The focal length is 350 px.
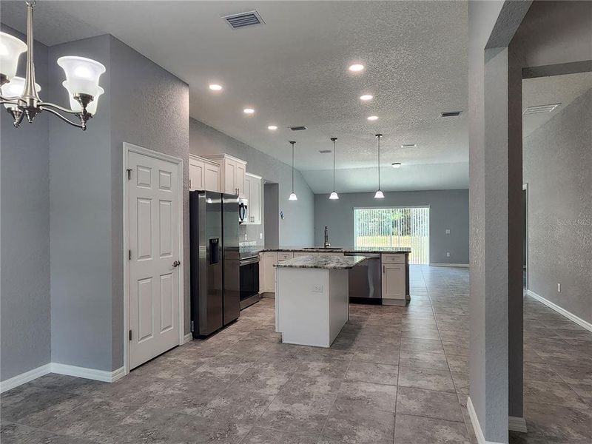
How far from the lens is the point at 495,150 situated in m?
1.91

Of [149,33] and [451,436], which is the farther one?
[149,33]

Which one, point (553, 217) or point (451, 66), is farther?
point (553, 217)

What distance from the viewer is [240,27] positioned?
2.79 metres

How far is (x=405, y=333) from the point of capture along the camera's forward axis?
4129 mm

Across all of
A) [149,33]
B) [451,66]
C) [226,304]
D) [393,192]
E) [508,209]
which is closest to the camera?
[508,209]

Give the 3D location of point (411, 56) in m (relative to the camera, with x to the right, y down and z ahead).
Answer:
(1.09, -1.56, 3.29)

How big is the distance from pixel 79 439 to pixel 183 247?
6.56 feet

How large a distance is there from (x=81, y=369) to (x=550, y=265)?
6.23 m

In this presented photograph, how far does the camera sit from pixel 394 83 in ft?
12.8

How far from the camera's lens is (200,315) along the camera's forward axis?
392cm

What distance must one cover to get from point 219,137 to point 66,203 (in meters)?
3.23

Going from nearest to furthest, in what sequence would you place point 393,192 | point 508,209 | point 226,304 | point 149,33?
point 508,209
point 149,33
point 226,304
point 393,192

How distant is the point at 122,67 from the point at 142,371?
106 inches

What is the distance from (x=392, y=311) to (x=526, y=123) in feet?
11.8

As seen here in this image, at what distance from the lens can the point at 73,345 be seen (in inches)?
119

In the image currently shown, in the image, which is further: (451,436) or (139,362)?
(139,362)

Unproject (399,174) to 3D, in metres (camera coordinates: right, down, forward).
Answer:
(3.06, -1.40, 10.23)

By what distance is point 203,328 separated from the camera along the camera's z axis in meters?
3.91

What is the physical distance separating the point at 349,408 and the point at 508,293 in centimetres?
131

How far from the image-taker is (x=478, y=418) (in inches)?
82.4

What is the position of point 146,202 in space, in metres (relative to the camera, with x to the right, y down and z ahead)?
(-1.42, -0.19, 3.31)

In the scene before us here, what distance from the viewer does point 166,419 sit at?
2293mm
